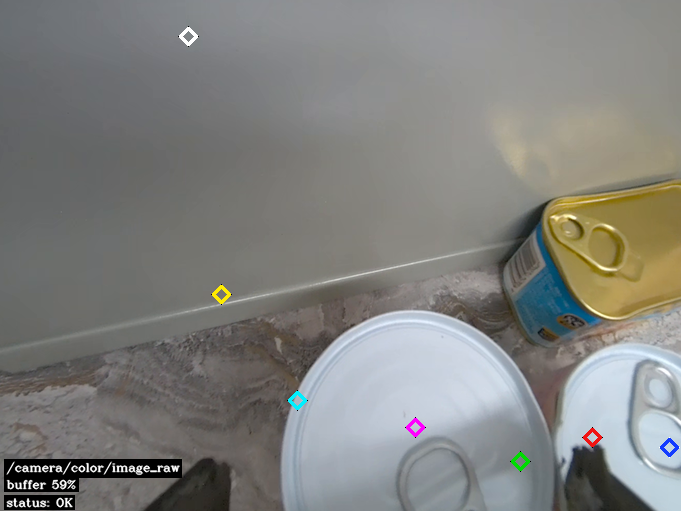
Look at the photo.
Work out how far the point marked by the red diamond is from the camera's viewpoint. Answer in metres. 0.092
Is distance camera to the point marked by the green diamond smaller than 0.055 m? no
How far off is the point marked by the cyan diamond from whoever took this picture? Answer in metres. 0.098
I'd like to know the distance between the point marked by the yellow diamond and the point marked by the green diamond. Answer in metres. 0.123
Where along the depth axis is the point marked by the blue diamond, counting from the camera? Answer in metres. 0.091
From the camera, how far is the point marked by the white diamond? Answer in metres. 0.069
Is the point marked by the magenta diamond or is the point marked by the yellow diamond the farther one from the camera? point marked by the yellow diamond
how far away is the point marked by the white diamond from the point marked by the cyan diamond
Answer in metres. 0.081
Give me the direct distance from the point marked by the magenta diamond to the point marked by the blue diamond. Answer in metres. 0.081
